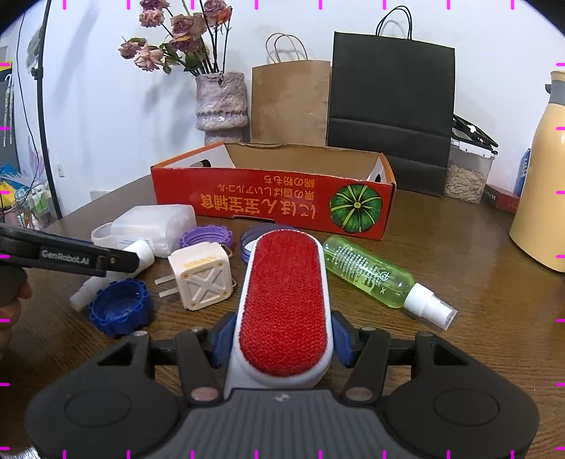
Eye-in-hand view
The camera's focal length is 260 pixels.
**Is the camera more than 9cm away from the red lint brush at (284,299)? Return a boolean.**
true

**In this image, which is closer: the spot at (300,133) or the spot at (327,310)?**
The spot at (327,310).

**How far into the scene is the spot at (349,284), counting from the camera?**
Around 22.5cm.

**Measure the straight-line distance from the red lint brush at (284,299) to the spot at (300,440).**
9.5cm or so.

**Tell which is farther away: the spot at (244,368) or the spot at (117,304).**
The spot at (117,304) is deeper.

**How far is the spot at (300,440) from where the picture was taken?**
It's 4.2cm away.

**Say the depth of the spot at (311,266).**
The spot at (311,266) sits about 15.8cm away.

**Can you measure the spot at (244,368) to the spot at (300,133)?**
~53.9cm

